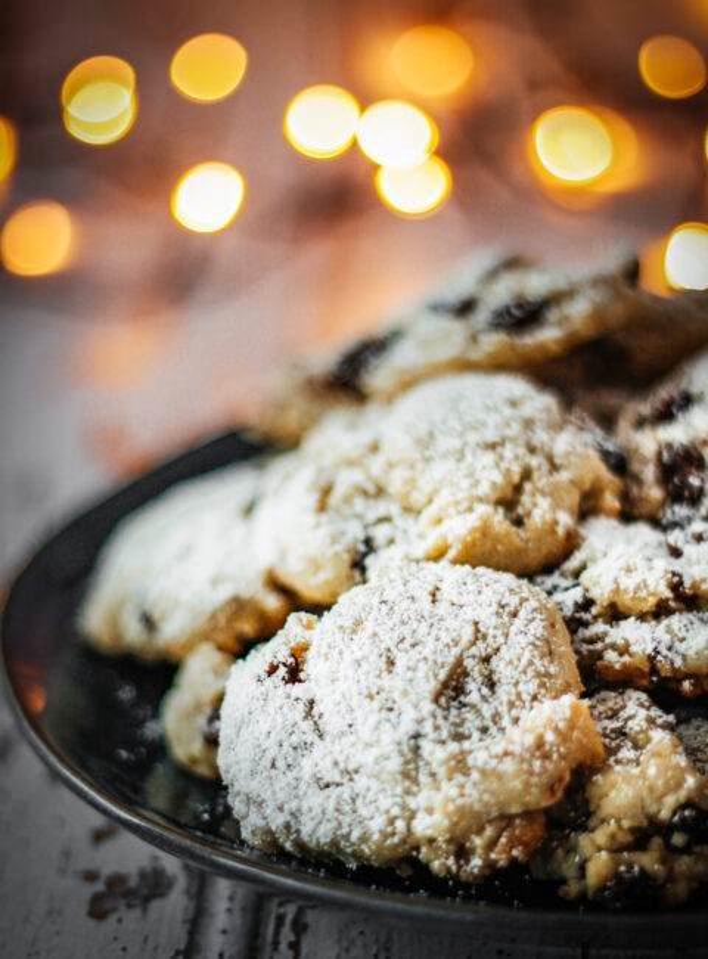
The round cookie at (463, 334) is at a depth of 0.198 m.
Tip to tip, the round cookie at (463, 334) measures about 0.070 m.
